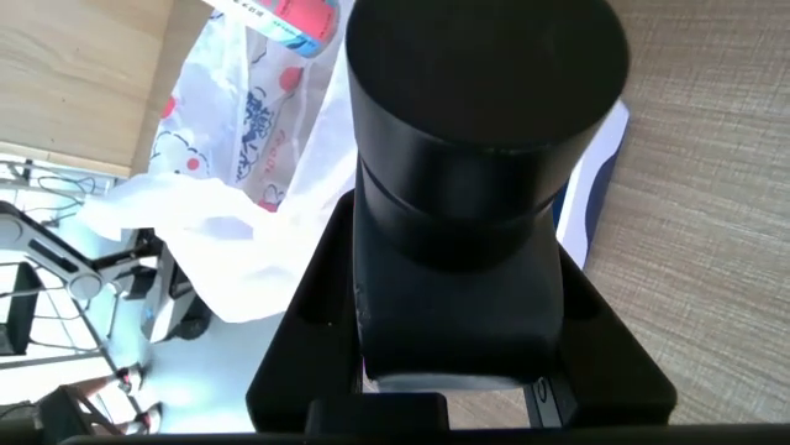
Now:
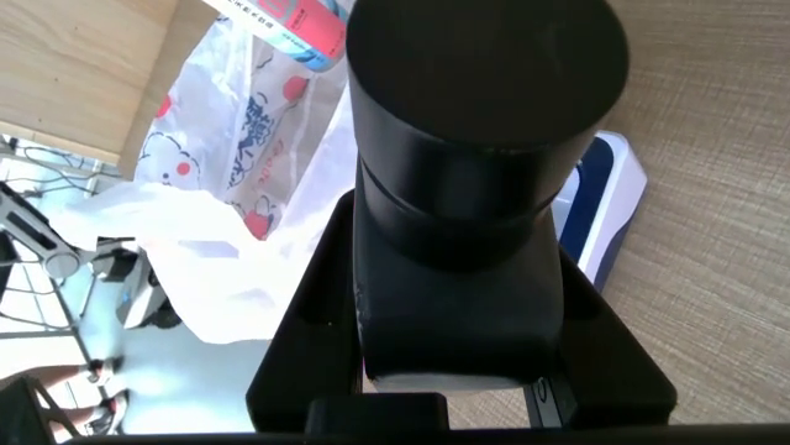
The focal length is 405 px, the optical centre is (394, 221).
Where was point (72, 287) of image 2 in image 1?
[96, 309]
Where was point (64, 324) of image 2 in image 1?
[93, 346]
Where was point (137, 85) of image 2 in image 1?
[140, 98]
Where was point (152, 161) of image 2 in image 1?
[163, 159]
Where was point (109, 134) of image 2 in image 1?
[118, 148]
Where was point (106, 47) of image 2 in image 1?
[107, 64]
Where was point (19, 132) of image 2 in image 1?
[34, 154]
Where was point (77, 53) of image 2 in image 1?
[80, 73]
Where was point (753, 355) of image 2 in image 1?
[742, 263]
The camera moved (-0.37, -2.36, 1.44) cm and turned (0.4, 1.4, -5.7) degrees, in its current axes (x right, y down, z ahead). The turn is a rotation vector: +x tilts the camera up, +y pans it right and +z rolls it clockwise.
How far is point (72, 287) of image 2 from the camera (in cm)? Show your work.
In image 1: (96, 309)
Lens distortion: small
Corrected for the turn = (96, 309) rotated by (-0.4, -1.4, 5.7) degrees = (72, 282)
Disparity in y = 282 − 287 = -5 px, too small to triangulate
Depth ≈ 244.2 cm
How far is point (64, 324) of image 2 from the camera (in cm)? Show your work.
In image 1: (93, 346)
Lens distortion: small
Corrected for the turn = (93, 346) rotated by (-0.4, -1.4, 5.7) degrees = (65, 320)
Disparity in y = 320 − 324 = -4 px, too small to triangulate
Depth ≈ 233.9 cm
